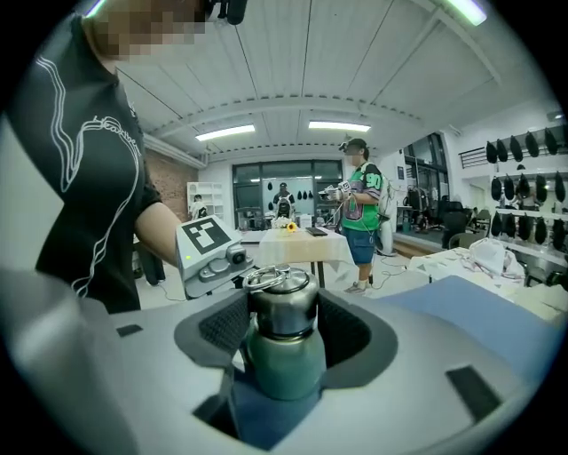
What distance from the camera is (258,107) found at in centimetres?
169.1

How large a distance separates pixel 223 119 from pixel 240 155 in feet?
4.979

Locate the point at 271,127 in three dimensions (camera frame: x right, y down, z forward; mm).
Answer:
(-264, -2093, 2524)

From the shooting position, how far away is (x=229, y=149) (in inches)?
133.43

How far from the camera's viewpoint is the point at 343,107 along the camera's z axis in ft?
5.362

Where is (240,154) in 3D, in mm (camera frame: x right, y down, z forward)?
(-1233, -2037, 3540)

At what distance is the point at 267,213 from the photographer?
396.3 centimetres

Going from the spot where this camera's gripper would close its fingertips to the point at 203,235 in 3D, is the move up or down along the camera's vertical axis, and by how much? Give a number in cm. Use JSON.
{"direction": "up", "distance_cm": 3.8}

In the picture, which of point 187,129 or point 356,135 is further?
point 356,135

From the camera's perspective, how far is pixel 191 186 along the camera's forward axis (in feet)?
9.818

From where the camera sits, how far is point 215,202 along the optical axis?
3.575 m

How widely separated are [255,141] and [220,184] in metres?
1.552

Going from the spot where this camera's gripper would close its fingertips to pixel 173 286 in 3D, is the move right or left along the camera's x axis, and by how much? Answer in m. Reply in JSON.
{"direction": "left", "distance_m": 1.590}

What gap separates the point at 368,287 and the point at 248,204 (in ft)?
12.106

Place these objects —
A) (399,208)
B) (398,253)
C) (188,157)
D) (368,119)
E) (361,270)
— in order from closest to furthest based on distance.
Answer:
(361,270) → (368,119) → (398,253) → (188,157) → (399,208)

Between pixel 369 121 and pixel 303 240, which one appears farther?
pixel 369 121

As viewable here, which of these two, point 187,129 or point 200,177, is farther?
point 200,177

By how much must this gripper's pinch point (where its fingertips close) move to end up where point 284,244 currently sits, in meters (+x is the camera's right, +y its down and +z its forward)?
(0.015, 0.102, 0.893)

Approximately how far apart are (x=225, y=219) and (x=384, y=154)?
17.099 ft

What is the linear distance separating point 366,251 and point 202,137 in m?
3.115

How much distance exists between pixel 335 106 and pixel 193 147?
3.350 m

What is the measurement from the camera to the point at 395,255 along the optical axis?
224.9 cm

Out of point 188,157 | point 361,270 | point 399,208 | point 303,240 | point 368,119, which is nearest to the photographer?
point 303,240

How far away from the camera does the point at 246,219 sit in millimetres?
4143

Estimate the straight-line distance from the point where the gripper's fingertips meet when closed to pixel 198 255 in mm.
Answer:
102

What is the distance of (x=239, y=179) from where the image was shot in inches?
156.30

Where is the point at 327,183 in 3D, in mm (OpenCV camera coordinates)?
(1332, -1241, 3878)
